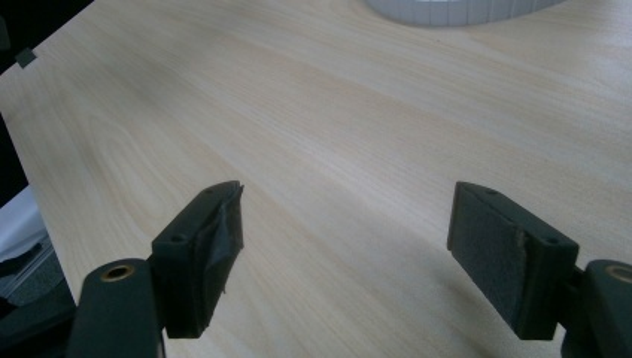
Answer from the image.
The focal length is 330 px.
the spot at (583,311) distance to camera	6.1 cm
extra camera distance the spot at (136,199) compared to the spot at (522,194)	7.4 cm
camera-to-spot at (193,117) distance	22.3 cm
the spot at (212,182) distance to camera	18.6 cm
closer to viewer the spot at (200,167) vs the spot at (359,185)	the spot at (359,185)
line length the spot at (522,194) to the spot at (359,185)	6.6 cm
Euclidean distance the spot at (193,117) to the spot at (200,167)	4.8 cm
